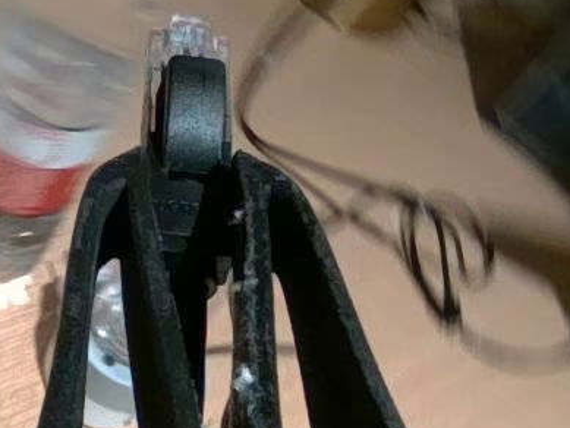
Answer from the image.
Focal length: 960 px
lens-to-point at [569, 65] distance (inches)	29.0
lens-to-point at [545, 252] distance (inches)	27.0
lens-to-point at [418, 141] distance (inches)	27.8
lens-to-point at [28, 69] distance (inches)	13.9
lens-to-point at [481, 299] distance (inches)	24.4
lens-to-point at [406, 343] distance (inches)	22.0
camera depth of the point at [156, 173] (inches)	4.8
